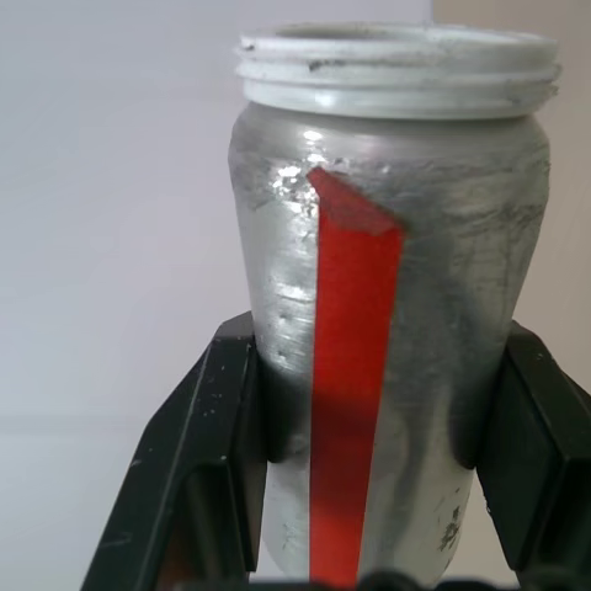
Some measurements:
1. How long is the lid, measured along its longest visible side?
Approximately 40 mm.
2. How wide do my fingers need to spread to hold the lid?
Approximately 10 mm.
